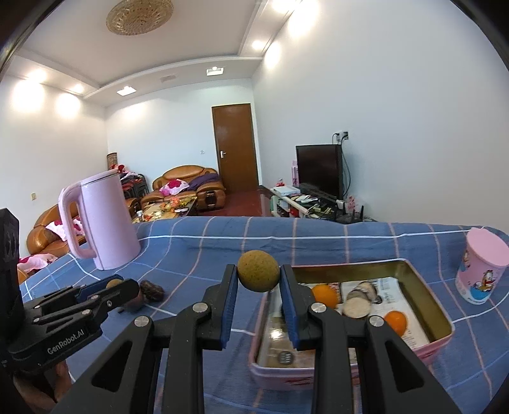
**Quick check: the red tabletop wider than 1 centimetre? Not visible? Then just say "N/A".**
N/A

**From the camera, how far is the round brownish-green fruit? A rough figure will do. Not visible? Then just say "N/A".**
11 centimetres

